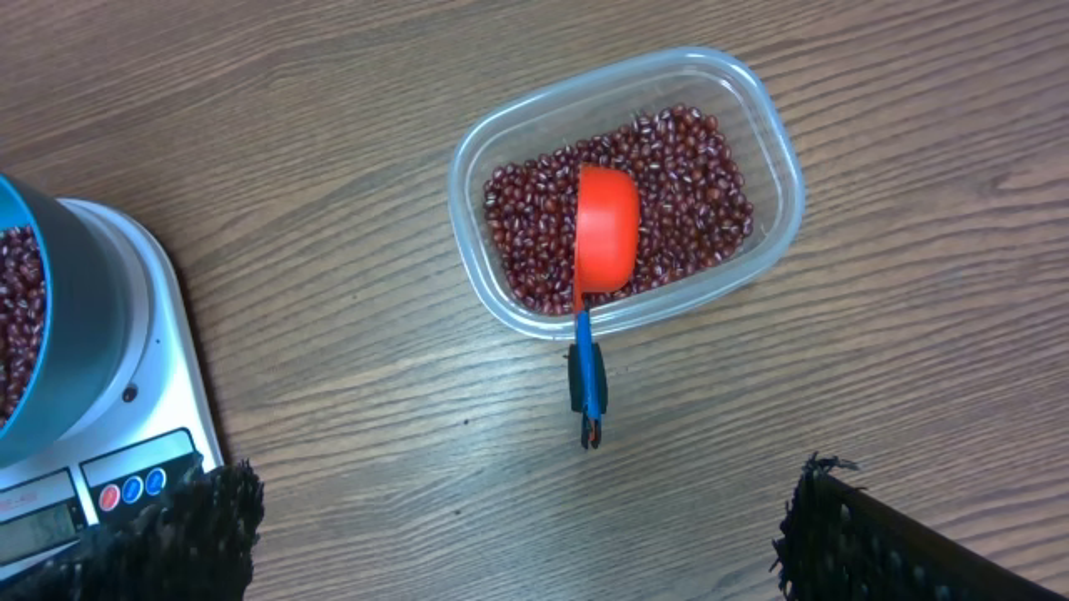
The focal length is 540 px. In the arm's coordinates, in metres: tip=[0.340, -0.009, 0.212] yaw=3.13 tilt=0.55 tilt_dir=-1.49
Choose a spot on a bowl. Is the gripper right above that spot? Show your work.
Bowl: at (577, 109)
Where the gripper would land: (551, 403)
Error right in the image ≈ 0.013 m
Error up in the image ≈ 0.149 m
Image right, in the arm's axes = (cos(yaw), sin(yaw)) = (cos(3.13), sin(3.13)) = (-1.000, 0.012)
Image up, in the arm's axes = (-sin(yaw), cos(yaw)) = (-0.012, -1.000)
Move = error right · image right + error up · image up = 0.013 · (-1.000, 0.012) + 0.149 · (-0.012, -1.000) = (-0.015, -0.149) m
Target = tip + move = (0.340, -0.009) + (-0.015, -0.149) = (0.325, -0.158) m
Distance to move = √((-0.015)² + (-0.149)²) = 0.150 m
Lined up (within 0.02 m)? 0.150 ≥ 0.02, so no
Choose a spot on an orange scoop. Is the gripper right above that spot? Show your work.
Orange scoop: at (607, 211)
Where the gripper would land: (551, 403)
Error right in the image ≈ 0.027 m
Error up in the image ≈ 0.093 m
Image right, in the arm's axes = (cos(yaw), sin(yaw)) = (cos(3.13), sin(3.13)) = (-1.000, 0.012)
Image up, in the arm's axes = (-sin(yaw), cos(yaw)) = (-0.012, -1.000)
Move = error right · image right + error up · image up = 0.027 · (-1.000, 0.012) + 0.093 · (-0.012, -1.000) = (-0.028, -0.093) m
Target = tip + move = (0.340, -0.009) + (-0.028, -0.093) = (0.312, -0.102) m
Distance to move = √((-0.028)² + (-0.093)²) = 0.097 m
Lined up (within 0.02 m)? 0.097 ≥ 0.02, so no
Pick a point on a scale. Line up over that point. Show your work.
Scale: at (139, 439)
Where the gripper would land: (551, 403)
Error right in the image ≈ -0.233 m
Error up in the image ≈ -0.023 m
Image right, in the arm's axes = (cos(yaw), sin(yaw)) = (cos(3.13), sin(3.13)) = (-1.000, 0.012)
Image up, in the arm's axes = (-sin(yaw), cos(yaw)) = (-0.012, -1.000)
Move = error right · image right + error up · image up = -0.233 · (-1.000, 0.012) + (-0.023) · (-0.012, -1.000) = (0.233, 0.020) m
Target = tip + move = (0.340, -0.009) + (0.233, 0.020) = (0.573, 0.011) m
Distance to move = √(0.233² + 0.020²) = 0.234 m
Lined up before the move (within 0.02 m)? 0.234 ≥ 0.02, so no
